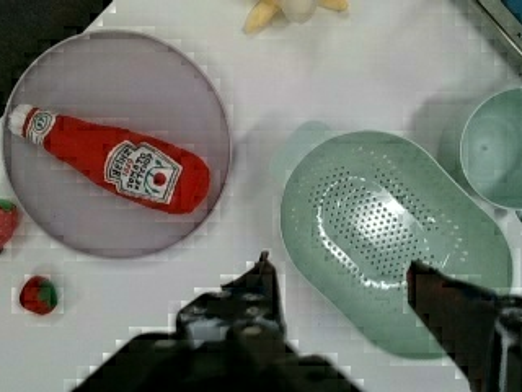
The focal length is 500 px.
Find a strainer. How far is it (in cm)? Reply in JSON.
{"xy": [392, 236], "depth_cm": 56.5}
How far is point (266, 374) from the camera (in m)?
0.087
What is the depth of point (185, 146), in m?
0.580
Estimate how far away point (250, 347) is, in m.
0.103
